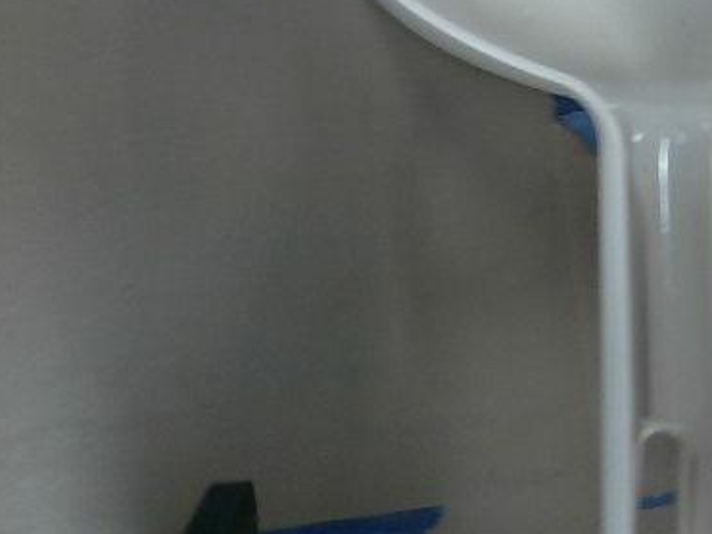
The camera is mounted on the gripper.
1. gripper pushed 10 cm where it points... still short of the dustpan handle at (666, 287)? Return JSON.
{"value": false}
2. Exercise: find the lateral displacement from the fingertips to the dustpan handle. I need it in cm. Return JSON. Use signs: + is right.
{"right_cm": 3.7}
